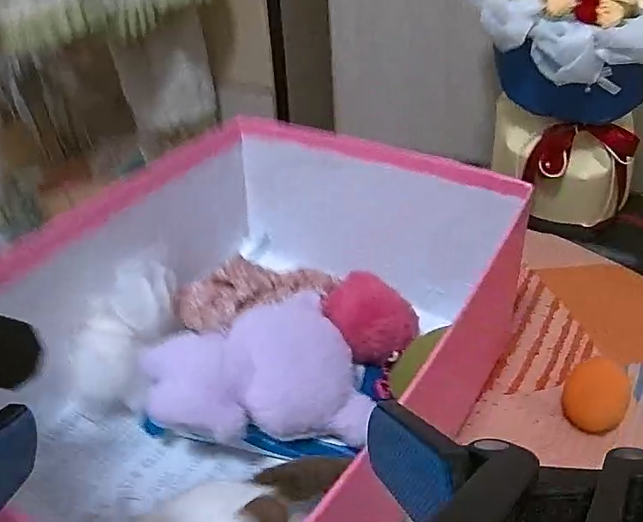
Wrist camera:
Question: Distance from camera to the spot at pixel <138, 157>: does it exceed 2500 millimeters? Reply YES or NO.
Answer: NO.

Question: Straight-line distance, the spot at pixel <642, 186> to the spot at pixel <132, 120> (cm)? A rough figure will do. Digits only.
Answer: 105

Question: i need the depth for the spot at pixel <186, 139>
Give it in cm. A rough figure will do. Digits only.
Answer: 125

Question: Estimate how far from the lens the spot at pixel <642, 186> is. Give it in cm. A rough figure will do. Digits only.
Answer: 90

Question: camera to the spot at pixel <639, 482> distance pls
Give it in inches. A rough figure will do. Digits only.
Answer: 3

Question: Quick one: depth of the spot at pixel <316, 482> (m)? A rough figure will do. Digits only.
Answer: 0.27

